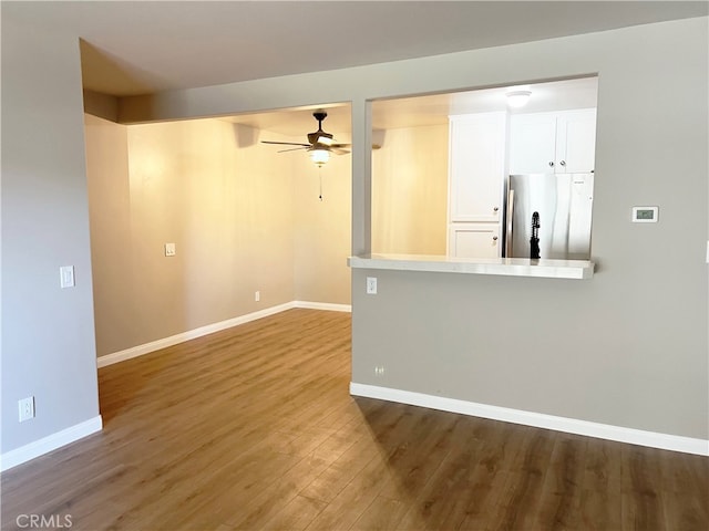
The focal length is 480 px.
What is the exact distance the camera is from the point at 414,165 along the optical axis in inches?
234

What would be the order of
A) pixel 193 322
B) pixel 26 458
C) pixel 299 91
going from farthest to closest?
pixel 193 322
pixel 299 91
pixel 26 458

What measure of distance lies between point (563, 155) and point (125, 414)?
449 centimetres

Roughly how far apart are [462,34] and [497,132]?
86.8 inches

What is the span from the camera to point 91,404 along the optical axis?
2.97 metres

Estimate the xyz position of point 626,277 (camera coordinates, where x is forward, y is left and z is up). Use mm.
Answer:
(2748, -1573, -67)

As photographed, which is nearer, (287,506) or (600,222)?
(287,506)

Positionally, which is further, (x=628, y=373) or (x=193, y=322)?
(x=193, y=322)

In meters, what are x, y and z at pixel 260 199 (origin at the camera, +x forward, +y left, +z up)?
(6.29, 1.24, 0.87)

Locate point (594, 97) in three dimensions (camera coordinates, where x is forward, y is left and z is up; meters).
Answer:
(4.21, -2.12, 1.49)

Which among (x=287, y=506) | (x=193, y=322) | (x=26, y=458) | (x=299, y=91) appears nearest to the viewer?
(x=287, y=506)

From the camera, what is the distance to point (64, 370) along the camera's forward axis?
9.23 feet

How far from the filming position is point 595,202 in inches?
110

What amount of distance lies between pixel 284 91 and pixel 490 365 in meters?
2.46

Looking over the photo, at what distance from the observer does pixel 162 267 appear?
16.1 feet

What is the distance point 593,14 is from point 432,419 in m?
2.53

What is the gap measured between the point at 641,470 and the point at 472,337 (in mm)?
1165

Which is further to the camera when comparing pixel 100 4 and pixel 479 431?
pixel 479 431

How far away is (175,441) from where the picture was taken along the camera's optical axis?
2859 mm

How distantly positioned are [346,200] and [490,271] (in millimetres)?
4009

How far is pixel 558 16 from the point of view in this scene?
96.7 inches

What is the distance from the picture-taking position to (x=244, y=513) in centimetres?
215

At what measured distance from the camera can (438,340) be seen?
10.9 ft
